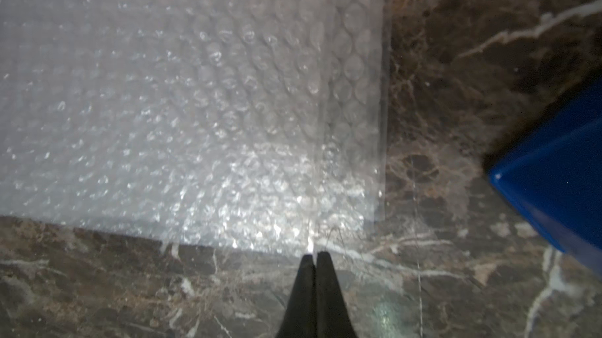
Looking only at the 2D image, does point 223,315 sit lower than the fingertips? Yes.
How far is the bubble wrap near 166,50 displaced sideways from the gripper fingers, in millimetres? Close to 75 mm left.
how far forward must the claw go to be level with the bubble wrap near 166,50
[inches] The bubble wrap near 166,50: 2.1 in.
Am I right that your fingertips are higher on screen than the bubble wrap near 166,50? No.
